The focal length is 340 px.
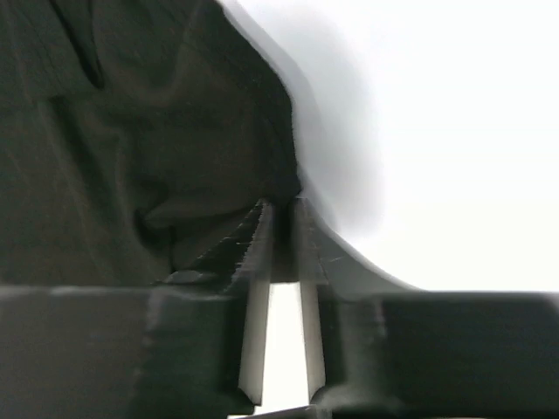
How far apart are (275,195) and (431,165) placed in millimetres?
73

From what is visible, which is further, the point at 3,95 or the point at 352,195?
the point at 3,95

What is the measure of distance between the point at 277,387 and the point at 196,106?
178 millimetres

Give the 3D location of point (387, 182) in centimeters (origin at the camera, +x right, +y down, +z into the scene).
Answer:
(4.8, -1.3, 15.8)

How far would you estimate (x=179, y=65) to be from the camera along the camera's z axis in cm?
16.5

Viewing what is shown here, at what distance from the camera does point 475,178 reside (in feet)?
0.476

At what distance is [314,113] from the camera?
160mm

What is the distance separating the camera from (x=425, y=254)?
0.162 m

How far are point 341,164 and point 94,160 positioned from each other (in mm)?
148

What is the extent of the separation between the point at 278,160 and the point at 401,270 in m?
0.082

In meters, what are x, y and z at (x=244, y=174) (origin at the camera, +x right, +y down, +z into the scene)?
(-0.020, -0.019, 0.174)

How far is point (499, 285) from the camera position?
0.509 feet

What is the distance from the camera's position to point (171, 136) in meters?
0.182

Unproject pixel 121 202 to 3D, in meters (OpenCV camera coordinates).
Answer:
(-0.096, -0.006, 0.202)

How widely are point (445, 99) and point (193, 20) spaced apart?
0.391 ft

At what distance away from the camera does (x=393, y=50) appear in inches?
5.54

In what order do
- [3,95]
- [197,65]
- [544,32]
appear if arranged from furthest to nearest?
[3,95] → [197,65] → [544,32]

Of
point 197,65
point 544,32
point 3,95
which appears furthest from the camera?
point 3,95

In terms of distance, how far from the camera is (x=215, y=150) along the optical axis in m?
0.176

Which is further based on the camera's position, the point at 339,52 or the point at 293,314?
the point at 293,314

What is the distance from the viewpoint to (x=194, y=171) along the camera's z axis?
184mm

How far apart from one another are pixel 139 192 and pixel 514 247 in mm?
194

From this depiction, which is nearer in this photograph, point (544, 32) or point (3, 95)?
point (544, 32)
